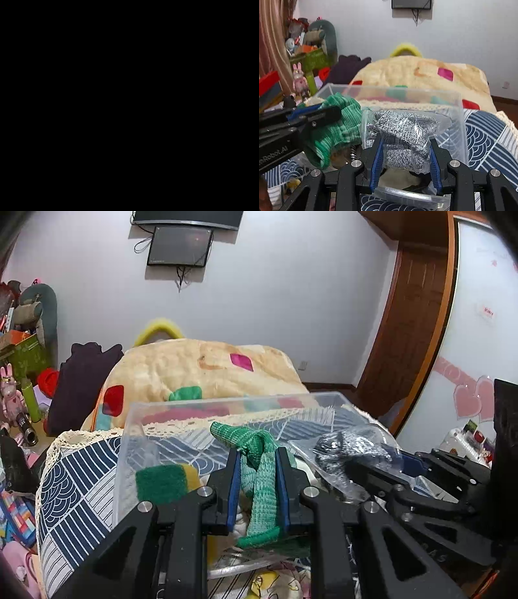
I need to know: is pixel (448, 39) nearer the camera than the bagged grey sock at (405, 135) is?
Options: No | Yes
No
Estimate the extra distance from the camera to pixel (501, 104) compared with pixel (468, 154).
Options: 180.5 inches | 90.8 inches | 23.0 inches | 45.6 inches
45.6 inches
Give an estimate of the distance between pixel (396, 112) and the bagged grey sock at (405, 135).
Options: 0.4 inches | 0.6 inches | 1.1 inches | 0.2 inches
1.1 inches
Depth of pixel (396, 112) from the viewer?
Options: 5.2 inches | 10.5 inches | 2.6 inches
5.2 inches
